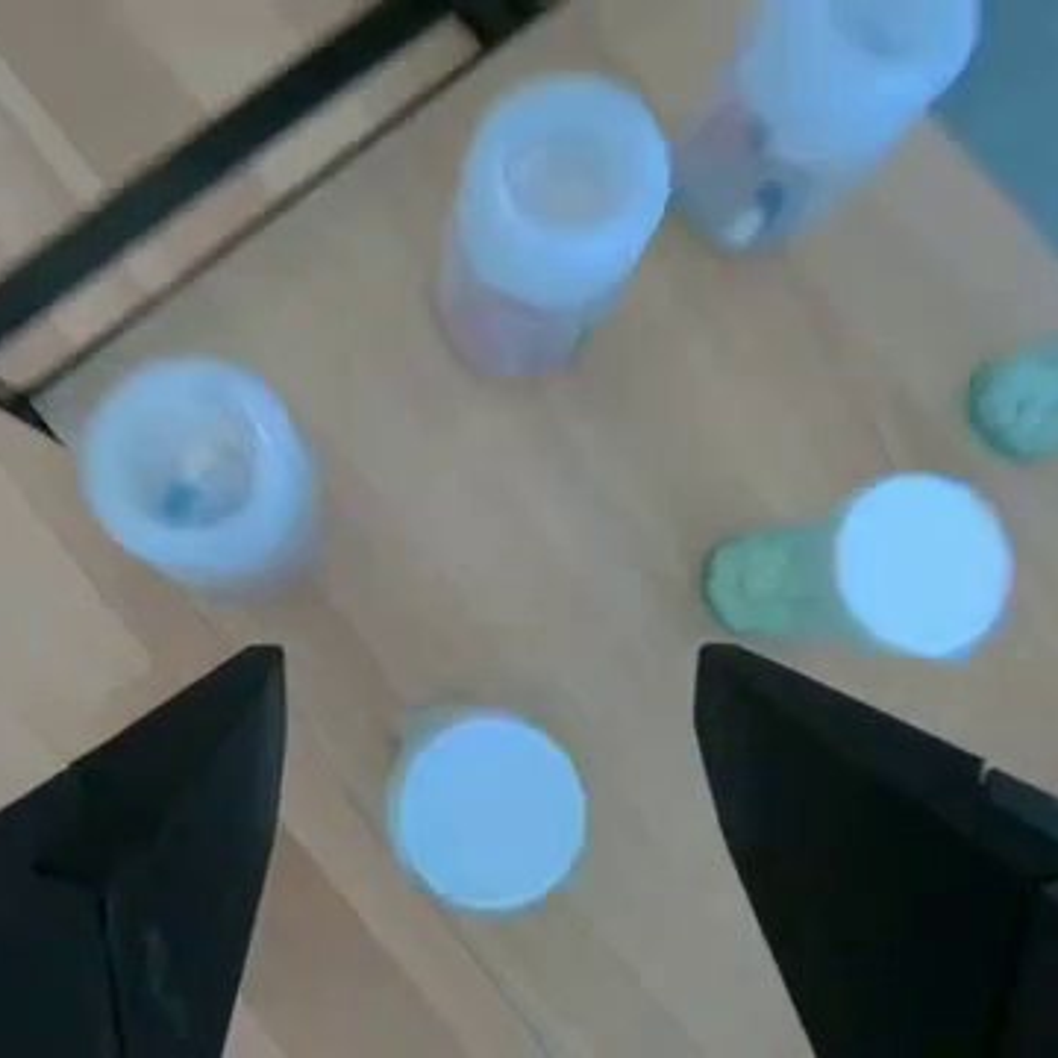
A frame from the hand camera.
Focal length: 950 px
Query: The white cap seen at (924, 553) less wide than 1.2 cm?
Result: no
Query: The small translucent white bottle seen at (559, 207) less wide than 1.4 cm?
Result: no
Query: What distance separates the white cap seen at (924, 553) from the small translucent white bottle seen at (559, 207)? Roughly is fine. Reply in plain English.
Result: The real-world distance between the white cap seen at (924, 553) and the small translucent white bottle seen at (559, 207) is approximately 7 cm.
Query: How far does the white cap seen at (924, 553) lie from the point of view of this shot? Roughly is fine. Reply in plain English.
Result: The white cap seen at (924, 553) has a depth from the camera of 14 cm.
